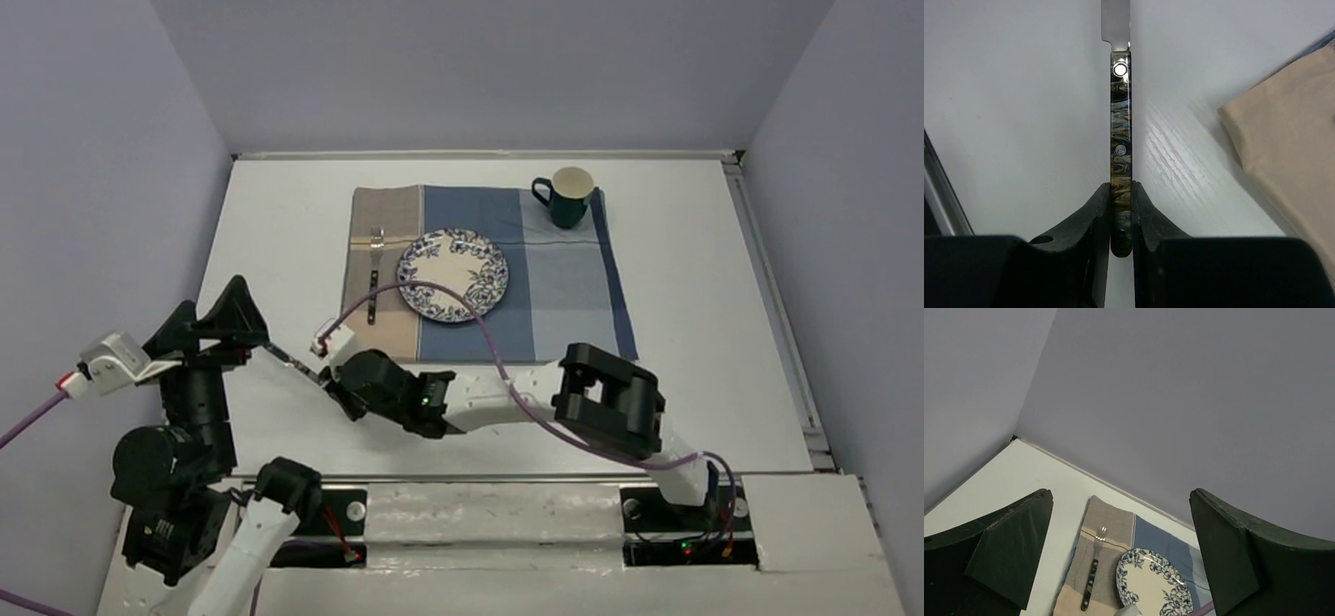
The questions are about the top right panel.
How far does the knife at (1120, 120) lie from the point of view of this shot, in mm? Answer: Estimated at 145 millimetres.
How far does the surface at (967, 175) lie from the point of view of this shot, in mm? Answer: Estimated at 218 millimetres.
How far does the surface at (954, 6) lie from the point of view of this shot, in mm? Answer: Estimated at 260 millimetres.
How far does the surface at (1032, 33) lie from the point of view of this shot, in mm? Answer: Estimated at 241 millimetres.
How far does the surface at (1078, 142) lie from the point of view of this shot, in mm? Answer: Estimated at 212 millimetres.
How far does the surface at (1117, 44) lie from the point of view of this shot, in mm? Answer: Estimated at 151 millimetres.
